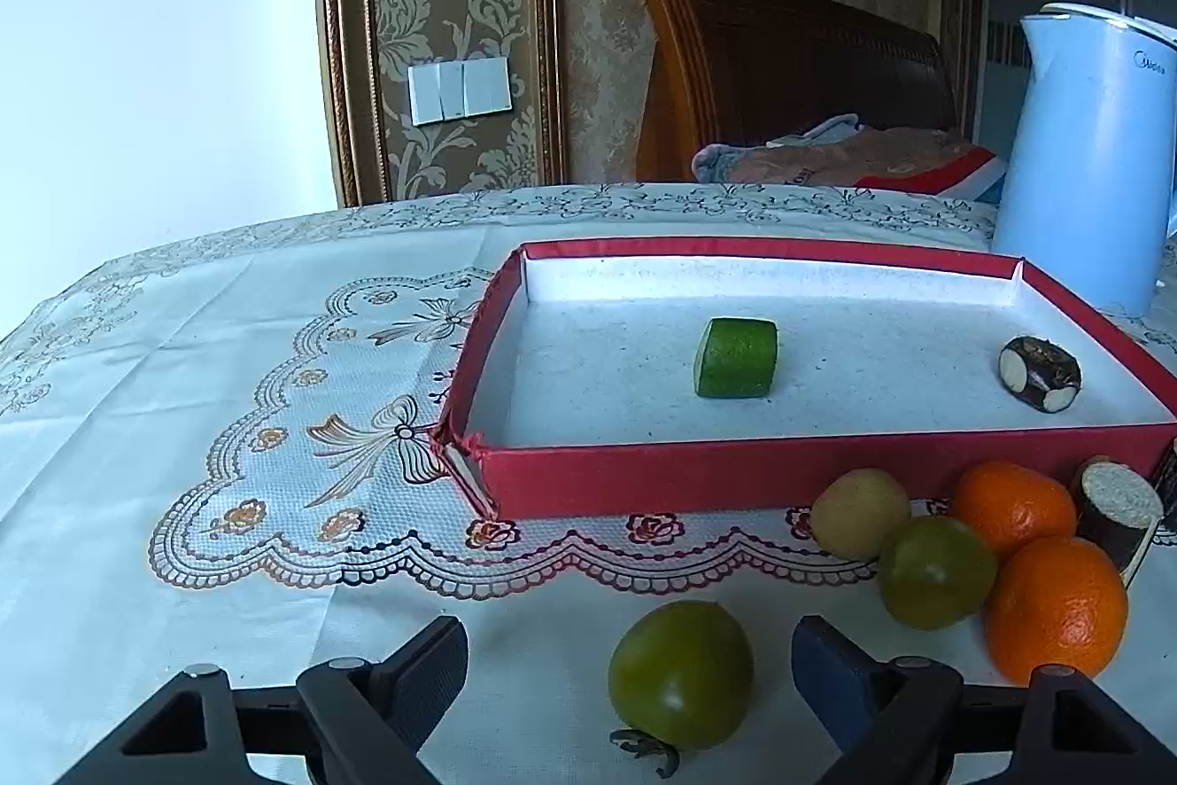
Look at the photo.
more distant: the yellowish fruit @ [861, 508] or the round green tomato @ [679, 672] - the yellowish fruit
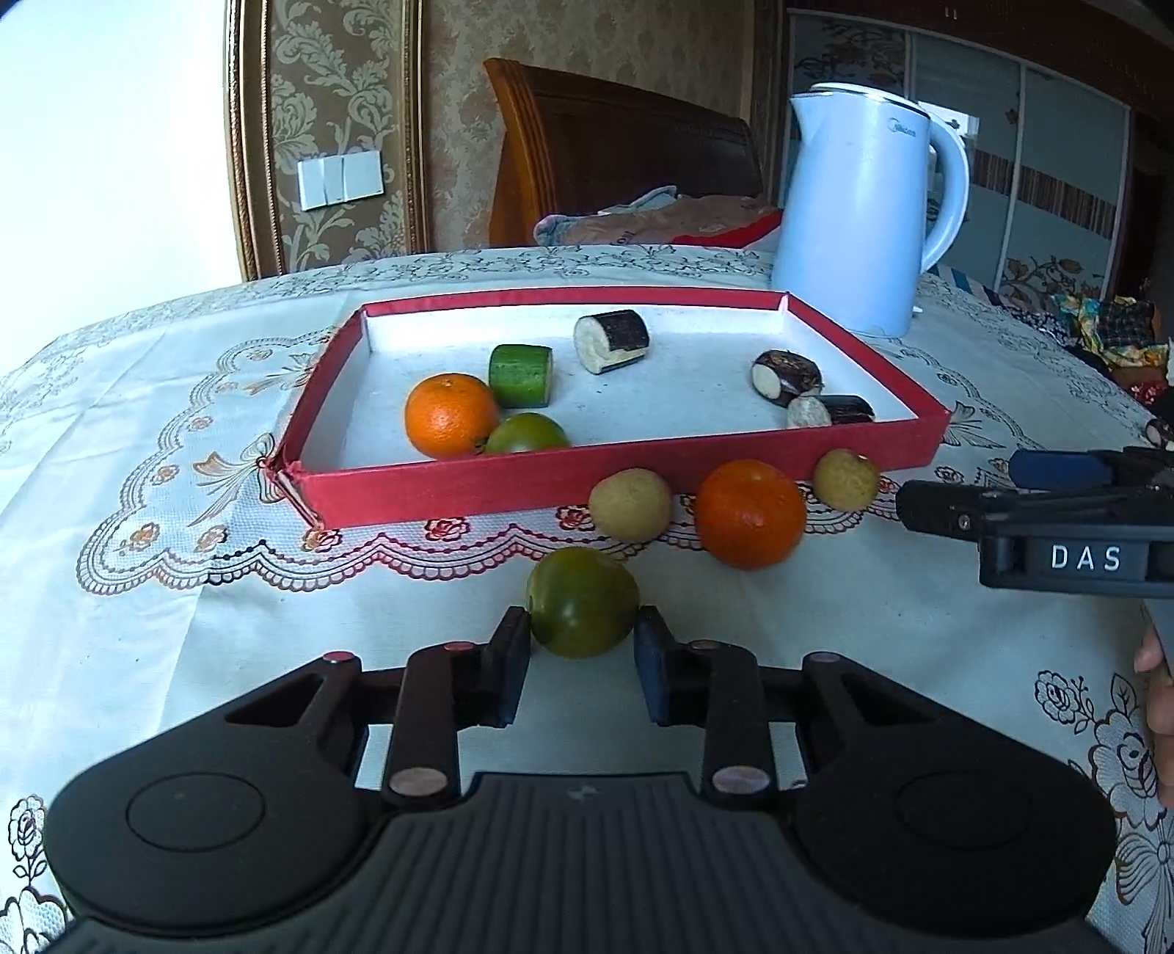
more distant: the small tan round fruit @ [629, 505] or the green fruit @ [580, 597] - the small tan round fruit
